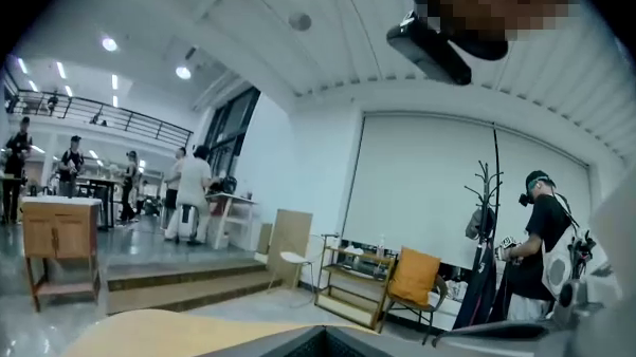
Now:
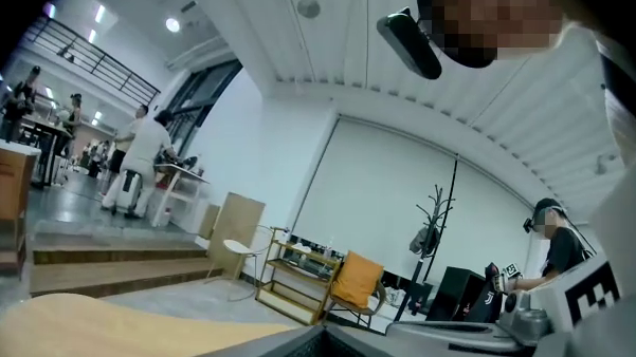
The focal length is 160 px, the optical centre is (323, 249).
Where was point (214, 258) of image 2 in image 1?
[273, 270]
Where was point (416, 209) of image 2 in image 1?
[465, 191]
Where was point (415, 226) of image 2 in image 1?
[468, 210]
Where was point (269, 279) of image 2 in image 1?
[326, 284]
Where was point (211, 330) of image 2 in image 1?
[278, 330]
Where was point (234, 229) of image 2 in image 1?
[288, 242]
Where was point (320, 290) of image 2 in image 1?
[377, 291]
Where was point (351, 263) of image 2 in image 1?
[406, 259]
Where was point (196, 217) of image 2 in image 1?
[252, 236]
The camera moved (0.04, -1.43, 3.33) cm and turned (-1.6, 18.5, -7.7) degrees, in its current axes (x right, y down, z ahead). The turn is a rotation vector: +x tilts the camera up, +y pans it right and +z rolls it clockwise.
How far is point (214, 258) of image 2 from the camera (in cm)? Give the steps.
Match in image 1: (273, 270)
Lens distortion: too large to triangulate
Depth ≈ 179.9 cm
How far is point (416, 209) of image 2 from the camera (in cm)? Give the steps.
Match in image 1: (465, 191)
Lens distortion: too large to triangulate
Depth ≈ 173.2 cm
